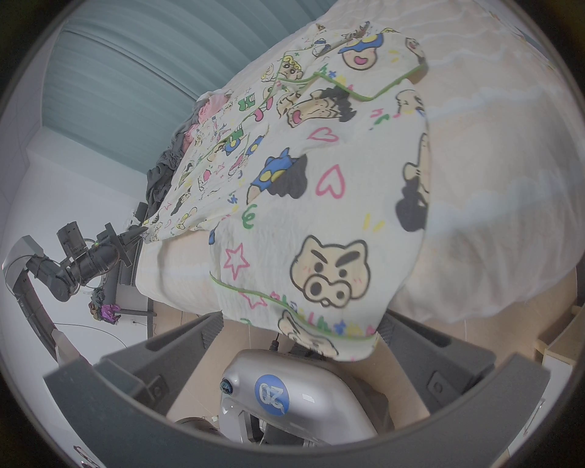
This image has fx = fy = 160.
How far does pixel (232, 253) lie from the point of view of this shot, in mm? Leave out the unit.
127
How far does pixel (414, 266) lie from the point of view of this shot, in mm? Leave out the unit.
67
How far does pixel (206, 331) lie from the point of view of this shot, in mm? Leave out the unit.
70
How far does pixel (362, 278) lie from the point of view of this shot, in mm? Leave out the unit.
77
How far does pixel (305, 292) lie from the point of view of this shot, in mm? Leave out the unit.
93
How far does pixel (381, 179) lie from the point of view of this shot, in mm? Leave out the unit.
78
